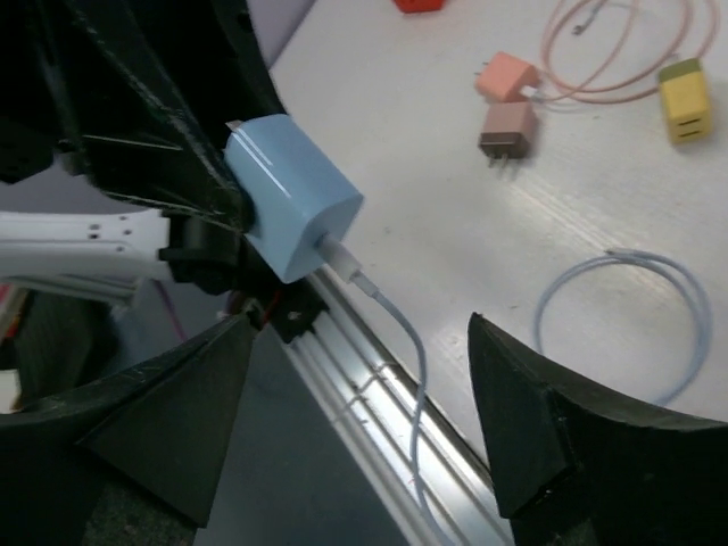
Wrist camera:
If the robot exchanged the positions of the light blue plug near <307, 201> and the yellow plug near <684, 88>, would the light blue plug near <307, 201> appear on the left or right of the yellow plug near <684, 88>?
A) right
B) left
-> A)
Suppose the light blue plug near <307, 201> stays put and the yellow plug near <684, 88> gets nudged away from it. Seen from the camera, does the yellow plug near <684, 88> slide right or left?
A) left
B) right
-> B)
